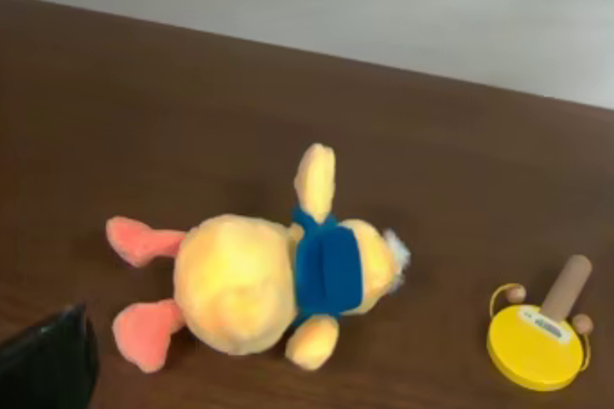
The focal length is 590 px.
**If this photo were printed on clear film and viewed from the back, would the yellow disc toy at 537,348 be on the right or left of the yellow plush toy at 270,277?**
left

**With 12 o'clock as straight ahead, which is closer to the direction of the yellow disc toy at 537,348 for a viewer at the camera looking where it looks: 3 o'clock or 9 o'clock?**
3 o'clock

**Rejecting the object shown higher in the frame, which of the yellow disc toy at 537,348 or the yellow plush toy at 270,277 would be chosen?**
the yellow disc toy

